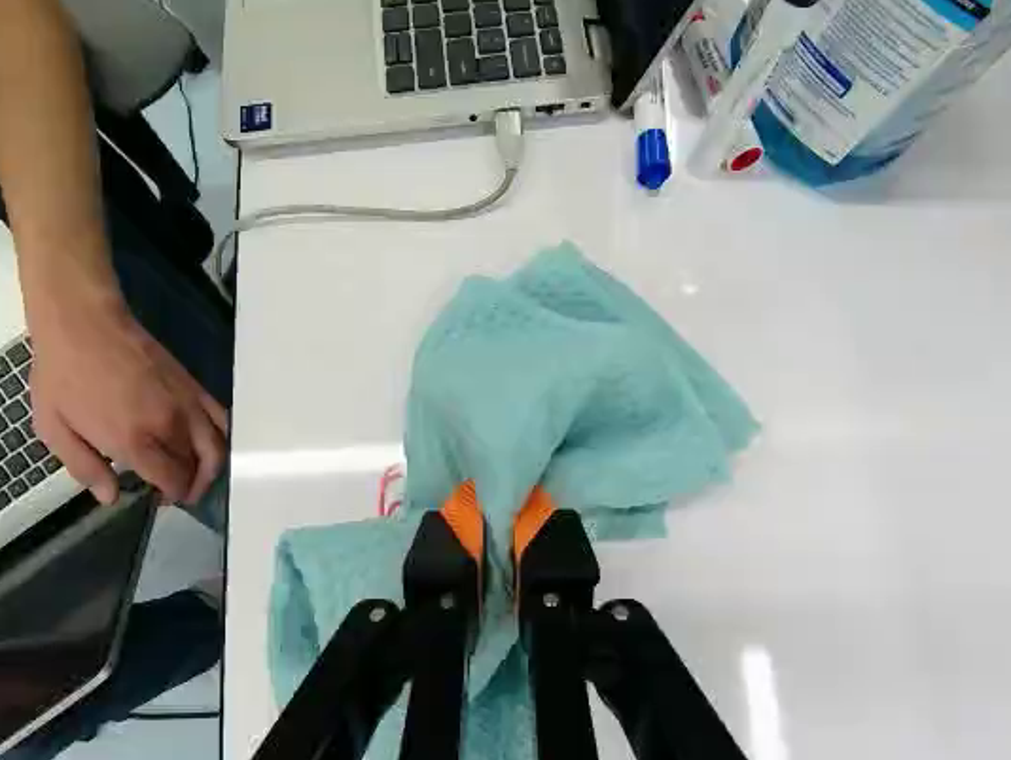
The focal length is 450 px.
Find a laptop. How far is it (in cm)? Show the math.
Position in the image: (351, 40)
Opposite edges: (226, 47), (671, 47)
Apparent size = 671 - 226 = 445 px
Actual size ≈ 24.9 cm
Depth = focal length * actual size / apparent size = 450 * 24.9 / 445 = 25.2 cm
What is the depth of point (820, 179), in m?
0.241
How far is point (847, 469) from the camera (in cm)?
21.8
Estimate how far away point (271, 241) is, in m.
0.249
